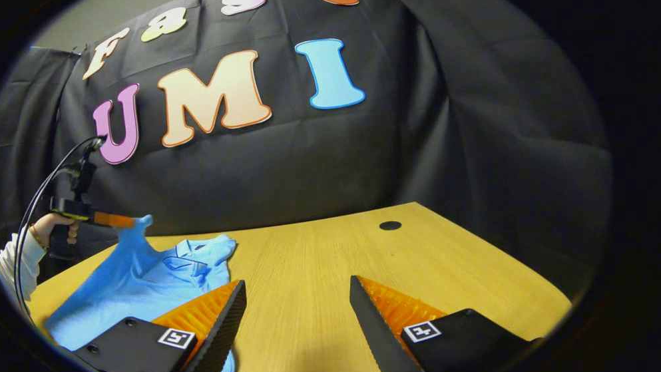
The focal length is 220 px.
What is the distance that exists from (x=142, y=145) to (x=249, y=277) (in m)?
0.60

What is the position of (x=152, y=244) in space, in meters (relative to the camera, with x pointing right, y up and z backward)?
(-0.593, -0.229, -0.509)

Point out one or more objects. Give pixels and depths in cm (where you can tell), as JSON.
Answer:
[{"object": "shirt", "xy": [136, 284]}, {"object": "booth wall", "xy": [335, 164], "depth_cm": 61.1}, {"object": "wooden table", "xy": [322, 277], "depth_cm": 32.7}]

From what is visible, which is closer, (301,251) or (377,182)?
(301,251)

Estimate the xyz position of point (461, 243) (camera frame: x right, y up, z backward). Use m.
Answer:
(0.263, -0.124, -0.347)

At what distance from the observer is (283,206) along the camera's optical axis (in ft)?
2.04

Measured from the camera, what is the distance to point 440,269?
0.29 metres

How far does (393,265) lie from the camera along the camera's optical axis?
33.3 cm

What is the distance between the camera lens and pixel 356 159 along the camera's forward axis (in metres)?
0.62

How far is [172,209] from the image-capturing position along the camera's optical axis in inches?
22.20

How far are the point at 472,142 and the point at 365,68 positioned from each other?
1.441ft

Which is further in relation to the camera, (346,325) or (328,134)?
(328,134)

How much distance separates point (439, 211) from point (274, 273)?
1.988ft

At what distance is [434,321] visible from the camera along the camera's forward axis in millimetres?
72

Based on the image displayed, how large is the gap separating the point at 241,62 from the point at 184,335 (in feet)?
2.42

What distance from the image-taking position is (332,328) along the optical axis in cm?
20.6

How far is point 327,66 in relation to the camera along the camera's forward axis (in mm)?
557

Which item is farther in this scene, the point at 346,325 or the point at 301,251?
the point at 301,251
